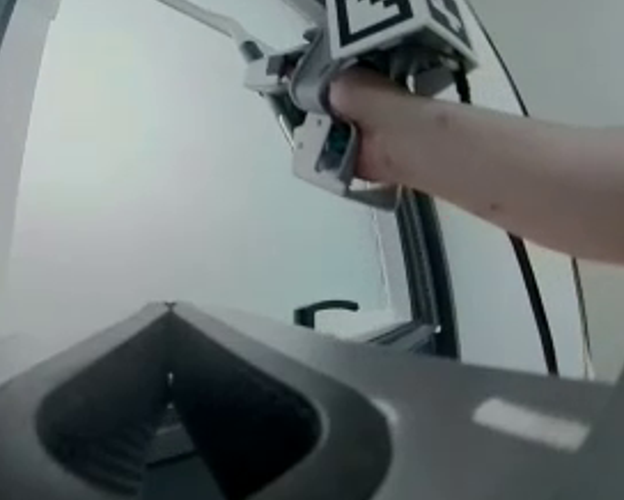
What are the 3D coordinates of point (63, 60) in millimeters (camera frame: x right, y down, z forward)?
(-213, -162, 218)

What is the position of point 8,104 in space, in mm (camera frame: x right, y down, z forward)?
(-223, -100, 175)

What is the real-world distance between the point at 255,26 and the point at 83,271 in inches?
20.51

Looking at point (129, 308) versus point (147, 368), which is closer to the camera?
point (147, 368)

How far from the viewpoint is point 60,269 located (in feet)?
0.698

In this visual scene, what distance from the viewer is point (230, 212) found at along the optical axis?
38.7 cm

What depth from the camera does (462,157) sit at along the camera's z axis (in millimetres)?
215

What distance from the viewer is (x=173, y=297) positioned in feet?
0.992

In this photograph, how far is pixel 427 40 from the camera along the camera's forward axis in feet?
0.644

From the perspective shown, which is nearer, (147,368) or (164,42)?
(147,368)

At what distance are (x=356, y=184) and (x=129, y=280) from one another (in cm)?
19.6

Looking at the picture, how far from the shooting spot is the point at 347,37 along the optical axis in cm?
20.3

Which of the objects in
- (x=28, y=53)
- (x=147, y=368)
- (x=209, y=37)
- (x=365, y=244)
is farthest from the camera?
(x=365, y=244)

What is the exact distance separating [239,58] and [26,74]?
0.340 meters

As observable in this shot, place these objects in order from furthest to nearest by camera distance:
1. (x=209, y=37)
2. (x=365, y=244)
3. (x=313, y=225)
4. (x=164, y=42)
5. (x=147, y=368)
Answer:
(x=365, y=244) > (x=313, y=225) > (x=209, y=37) > (x=164, y=42) > (x=147, y=368)

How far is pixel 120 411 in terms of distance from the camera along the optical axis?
0.084m

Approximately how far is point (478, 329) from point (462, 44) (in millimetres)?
659

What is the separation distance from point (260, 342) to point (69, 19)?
0.346 metres

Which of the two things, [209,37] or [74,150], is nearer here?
[74,150]

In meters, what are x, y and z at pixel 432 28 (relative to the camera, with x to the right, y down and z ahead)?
(0.079, -0.121, 0.185)

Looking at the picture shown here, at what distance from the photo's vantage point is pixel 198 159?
354 millimetres

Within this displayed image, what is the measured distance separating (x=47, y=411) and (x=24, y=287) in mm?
196

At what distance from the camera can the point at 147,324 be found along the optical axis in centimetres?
9.4
